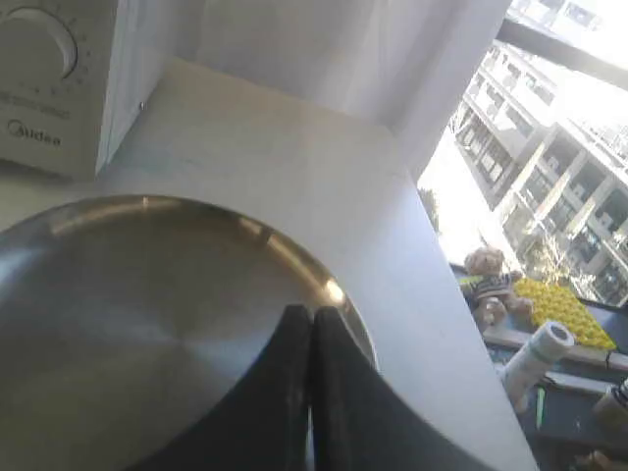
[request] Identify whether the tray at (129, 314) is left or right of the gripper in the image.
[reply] Left
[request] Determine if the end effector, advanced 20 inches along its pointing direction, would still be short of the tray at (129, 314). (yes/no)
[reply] No
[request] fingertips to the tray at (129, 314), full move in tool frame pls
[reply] Left 4.6 inches, then down 3.8 inches, then forward 6.8 inches
